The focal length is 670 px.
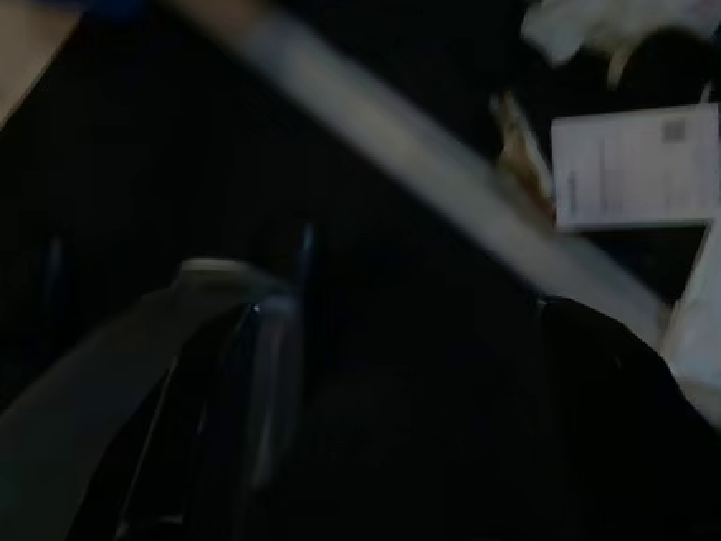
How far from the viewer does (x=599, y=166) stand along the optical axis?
24.91 inches

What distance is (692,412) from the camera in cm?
7.9

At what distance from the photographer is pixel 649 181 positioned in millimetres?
629

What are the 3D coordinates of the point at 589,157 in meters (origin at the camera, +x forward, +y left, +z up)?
(0.633, -0.212, 0.105)

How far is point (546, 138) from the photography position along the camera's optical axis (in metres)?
0.650

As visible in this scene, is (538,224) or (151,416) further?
(538,224)

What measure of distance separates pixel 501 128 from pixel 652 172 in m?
0.142

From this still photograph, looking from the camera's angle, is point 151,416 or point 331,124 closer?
point 151,416

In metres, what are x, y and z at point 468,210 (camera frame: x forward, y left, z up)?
(0.665, -0.104, 0.058)

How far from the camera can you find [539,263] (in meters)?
0.677

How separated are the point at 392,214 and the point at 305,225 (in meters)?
0.086

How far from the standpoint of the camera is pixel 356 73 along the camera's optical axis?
0.642 m

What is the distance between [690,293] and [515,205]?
18.6 centimetres

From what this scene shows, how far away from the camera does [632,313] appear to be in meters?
0.685

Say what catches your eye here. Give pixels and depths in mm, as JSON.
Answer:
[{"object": "pale pole", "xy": [358, 108], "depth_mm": 647}]

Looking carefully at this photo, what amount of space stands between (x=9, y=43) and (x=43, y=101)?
7.0 cm

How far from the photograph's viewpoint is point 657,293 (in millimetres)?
686
